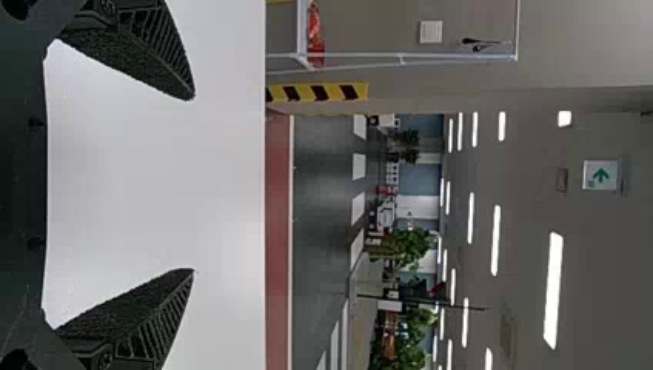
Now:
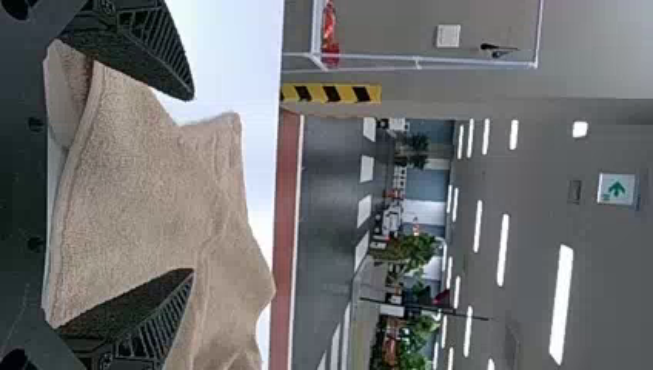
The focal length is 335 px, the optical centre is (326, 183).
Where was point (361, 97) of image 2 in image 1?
[348, 95]
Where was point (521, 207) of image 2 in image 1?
[510, 197]
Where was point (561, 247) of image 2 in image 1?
[551, 234]
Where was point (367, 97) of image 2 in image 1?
[354, 95]
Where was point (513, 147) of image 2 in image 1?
[501, 138]
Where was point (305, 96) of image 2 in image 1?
[294, 96]
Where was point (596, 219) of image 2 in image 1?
[583, 205]
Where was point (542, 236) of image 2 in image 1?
[533, 225]
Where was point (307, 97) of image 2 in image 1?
[295, 97]
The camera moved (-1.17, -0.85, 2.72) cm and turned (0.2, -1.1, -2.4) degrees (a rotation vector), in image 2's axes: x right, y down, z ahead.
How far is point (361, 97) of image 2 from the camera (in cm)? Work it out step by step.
Match in image 1: (348, 95)
Lens distortion: small
Without the rotation = (348, 95) rotated by (-0.2, 1.1, 2.4) degrees = (358, 97)
Shift in x = 358 − 361 = -3 px, too small to triangulate
Depth by eye ≈ 206.1 cm
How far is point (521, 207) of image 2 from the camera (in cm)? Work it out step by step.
Match in image 1: (510, 197)
Lens distortion: small
Without the rotation = (510, 197) rotated by (-0.2, 1.1, 2.4) degrees = (518, 206)
Shift in x = 518 − 521 = -3 px, too small to triangulate
Depth by eye ≈ 519.6 cm
